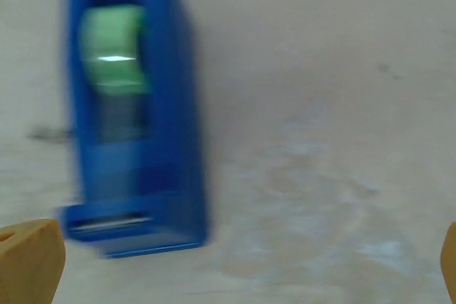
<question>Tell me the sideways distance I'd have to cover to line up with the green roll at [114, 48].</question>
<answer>left 0.064 meters</answer>
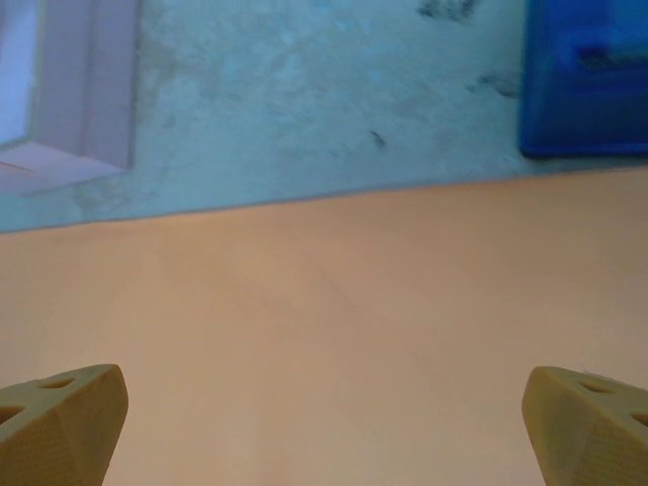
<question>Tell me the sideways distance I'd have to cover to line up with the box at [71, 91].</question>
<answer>left 0.165 meters</answer>
